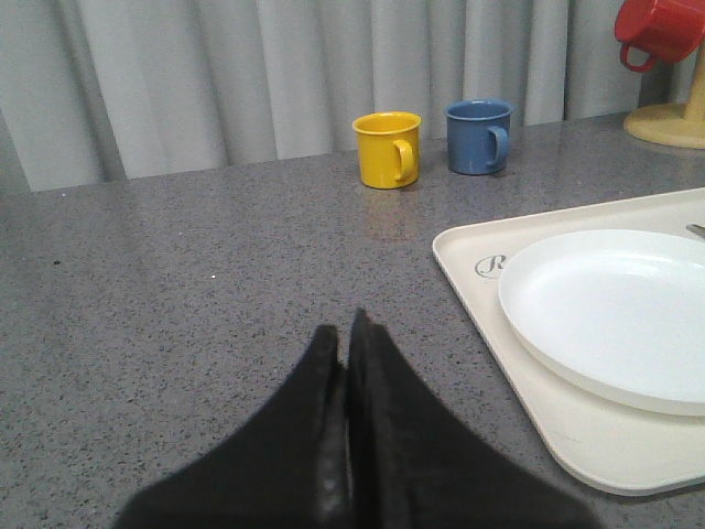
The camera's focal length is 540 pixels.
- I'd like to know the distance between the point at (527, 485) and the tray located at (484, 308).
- 13.4 in
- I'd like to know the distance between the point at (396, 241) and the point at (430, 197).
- 4.0 in
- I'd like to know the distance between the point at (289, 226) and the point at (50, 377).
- 9.8 in
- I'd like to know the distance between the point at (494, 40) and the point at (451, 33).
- 2.2 in
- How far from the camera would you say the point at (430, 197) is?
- 22.7 in
